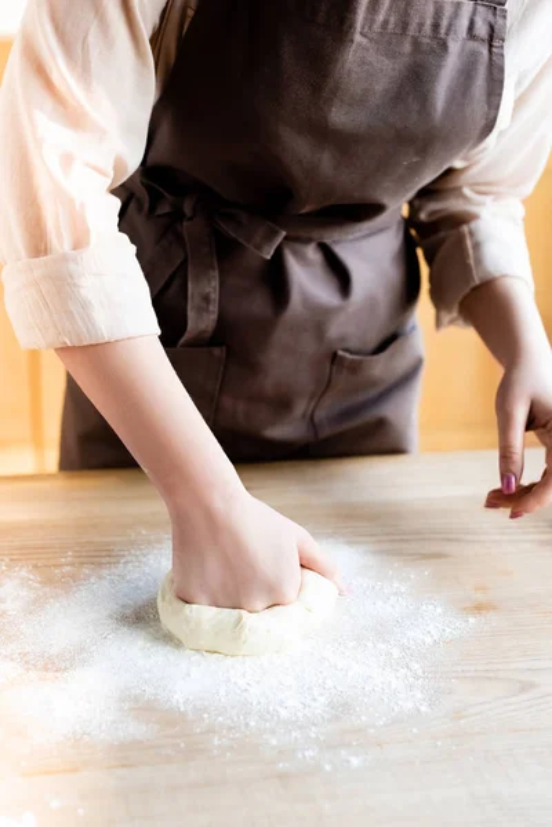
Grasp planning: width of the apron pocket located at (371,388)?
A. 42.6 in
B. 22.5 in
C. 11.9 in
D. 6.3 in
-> D
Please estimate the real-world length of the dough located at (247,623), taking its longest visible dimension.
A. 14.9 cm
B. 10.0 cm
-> A
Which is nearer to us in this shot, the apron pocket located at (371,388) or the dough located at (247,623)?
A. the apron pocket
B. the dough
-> B
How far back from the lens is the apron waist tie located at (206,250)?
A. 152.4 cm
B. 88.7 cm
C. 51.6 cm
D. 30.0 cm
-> A
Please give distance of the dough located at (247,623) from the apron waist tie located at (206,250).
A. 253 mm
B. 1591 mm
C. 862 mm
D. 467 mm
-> D
